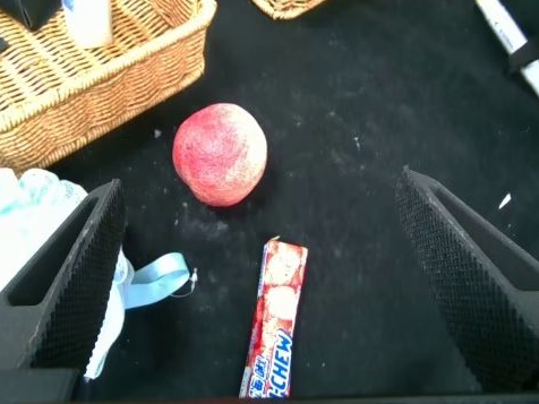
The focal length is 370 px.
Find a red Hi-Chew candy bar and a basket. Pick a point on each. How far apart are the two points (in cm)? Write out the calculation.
Red Hi-Chew candy bar: at (266, 376), depth ≈ 23.0 cm
Basket: at (50, 96), depth ≈ 22.3 cm
Difference in the image plane ≈ 21.9 cm
Depth difference = 23.0 − 22.3 = 0.7 cm
Total distance = √(difference in the image plane² + depth difference²) = √(21.9² + 0.7²) = 21.9 cm
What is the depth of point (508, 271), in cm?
8.3
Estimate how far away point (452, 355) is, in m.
0.273
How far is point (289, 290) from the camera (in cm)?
25.3
